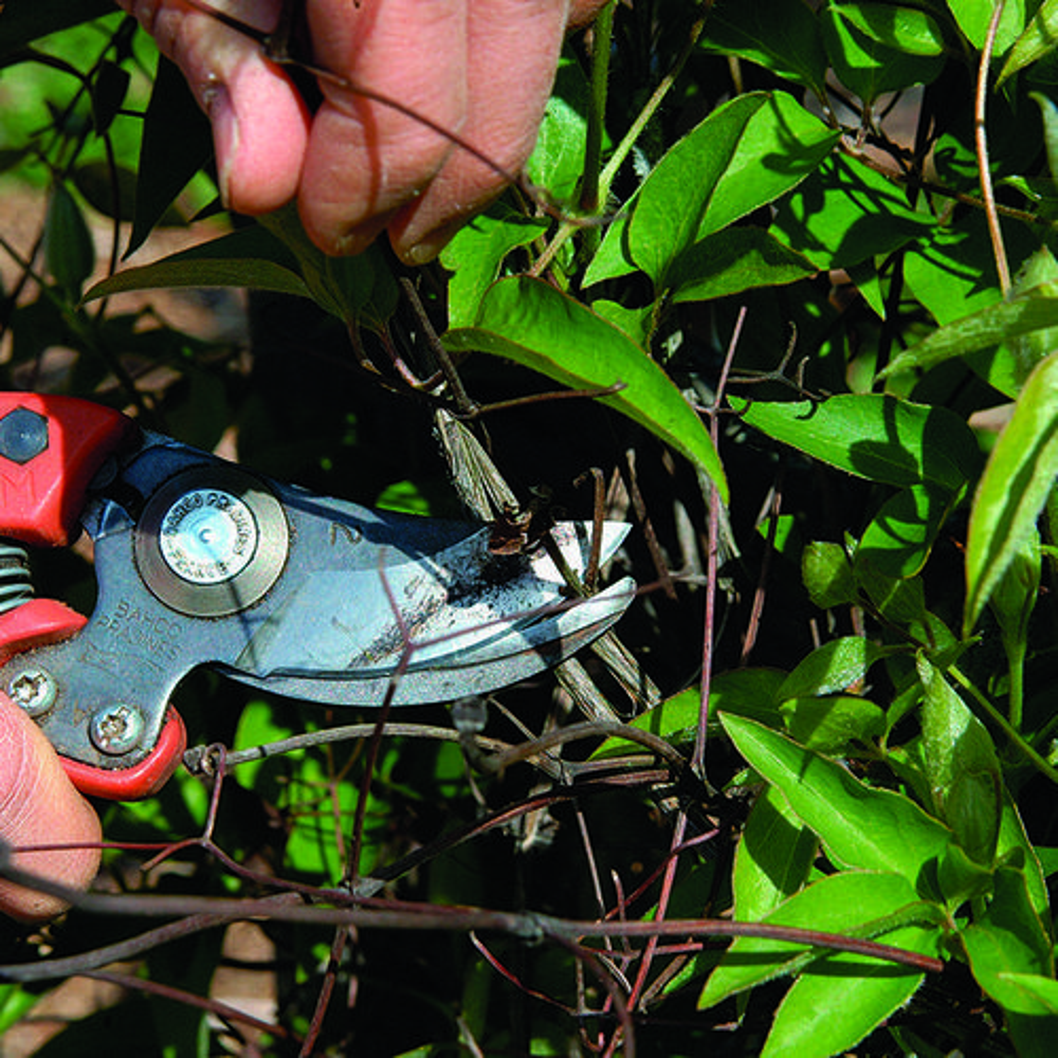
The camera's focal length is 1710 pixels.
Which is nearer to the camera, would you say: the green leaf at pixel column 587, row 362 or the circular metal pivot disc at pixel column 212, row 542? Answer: I'd say the green leaf.
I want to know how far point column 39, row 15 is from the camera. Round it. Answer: 27 centimeters from the camera.
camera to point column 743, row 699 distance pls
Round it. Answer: It's roughly 24 centimeters from the lens.
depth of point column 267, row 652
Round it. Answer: The camera is 26 centimeters from point column 267, row 652.
